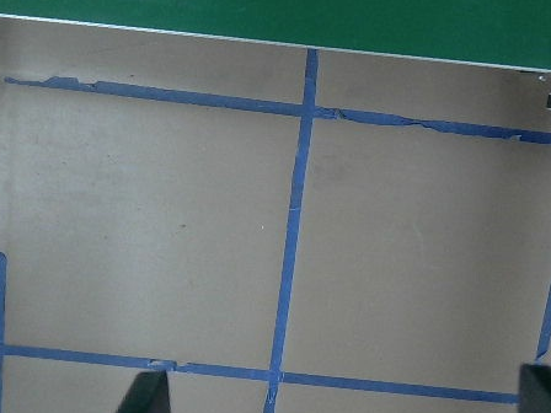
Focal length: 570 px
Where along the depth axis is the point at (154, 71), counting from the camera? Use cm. 47.1
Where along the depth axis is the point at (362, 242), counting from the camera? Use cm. 49.9
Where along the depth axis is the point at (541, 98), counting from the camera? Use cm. 46.9
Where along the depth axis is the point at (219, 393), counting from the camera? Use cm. 53.2
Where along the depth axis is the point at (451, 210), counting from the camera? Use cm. 49.2
